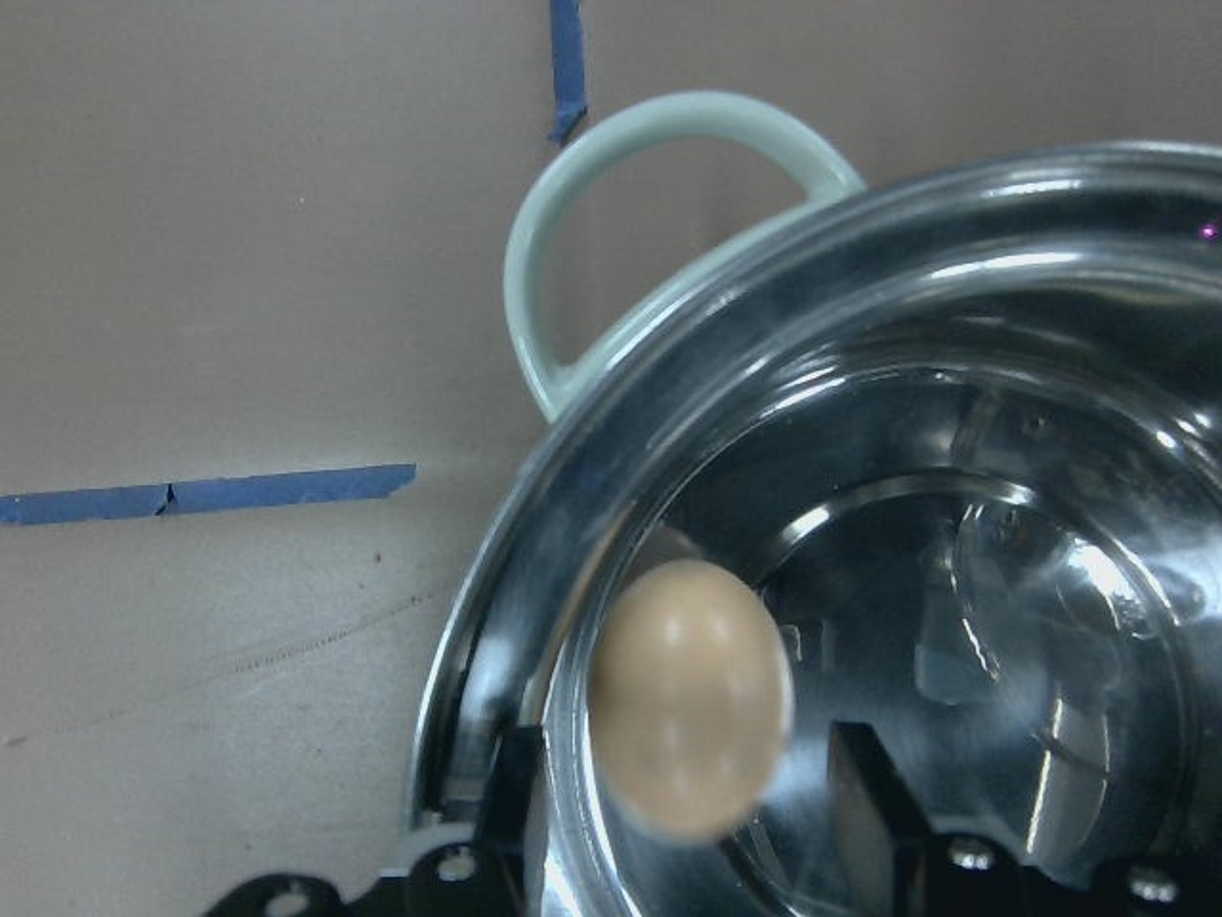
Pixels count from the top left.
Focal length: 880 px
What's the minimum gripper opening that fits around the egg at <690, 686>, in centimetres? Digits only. 4.6
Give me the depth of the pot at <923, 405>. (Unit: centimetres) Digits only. 22.3
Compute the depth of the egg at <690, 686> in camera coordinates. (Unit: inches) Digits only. 7.7
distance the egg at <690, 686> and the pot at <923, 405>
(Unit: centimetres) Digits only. 9.2
